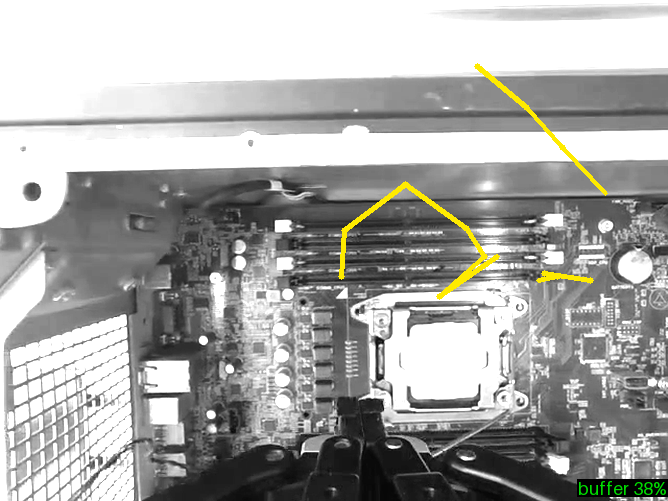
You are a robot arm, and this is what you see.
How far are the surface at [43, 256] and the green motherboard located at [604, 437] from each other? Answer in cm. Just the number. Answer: 29.5
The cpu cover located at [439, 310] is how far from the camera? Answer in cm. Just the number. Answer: 23.7
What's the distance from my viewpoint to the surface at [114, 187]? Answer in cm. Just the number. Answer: 13.5
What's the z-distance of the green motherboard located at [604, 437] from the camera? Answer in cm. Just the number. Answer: 24.4
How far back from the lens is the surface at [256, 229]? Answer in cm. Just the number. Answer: 23.9
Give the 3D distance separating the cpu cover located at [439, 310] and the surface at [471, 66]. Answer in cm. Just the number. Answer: 15.8
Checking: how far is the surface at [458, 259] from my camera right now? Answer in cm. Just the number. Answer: 23.9
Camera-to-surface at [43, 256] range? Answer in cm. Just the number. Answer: 10.6
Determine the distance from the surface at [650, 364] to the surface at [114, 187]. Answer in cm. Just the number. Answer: 29.6
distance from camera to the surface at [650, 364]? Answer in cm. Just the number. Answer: 24.4
